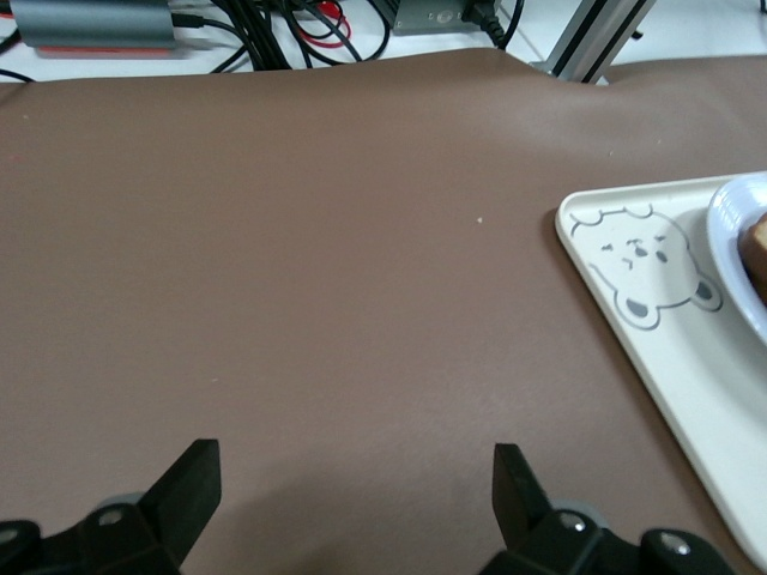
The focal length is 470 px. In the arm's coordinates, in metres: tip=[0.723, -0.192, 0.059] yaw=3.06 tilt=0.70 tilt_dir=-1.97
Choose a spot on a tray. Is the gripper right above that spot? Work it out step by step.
Tray: pixel (671, 359)
Where the gripper would land: (332, 497)
Offset right in the image ≈ 0.223 m
Offset up in the image ≈ 0.087 m
Image right, in the arm's axes = (cos(yaw), sin(yaw)) = (cos(3.06), sin(3.06)) = (-0.997, 0.082)
Image up, in the arm's axes = (-sin(yaw), cos(yaw)) = (-0.082, -0.997)
Move = offset right · image right + offset up · image up = 0.223 · (-0.997, 0.082) + 0.087 · (-0.082, -0.997) = (-0.229, -0.068) m
Target = tip + move = (0.723, -0.192) + (-0.229, -0.068) = (0.494, -0.260) m
Length of the move = √((-0.229)² + (-0.068)²) = 0.239 m
Lined up (within 0.02 m)? 0.239 ≥ 0.02, so no
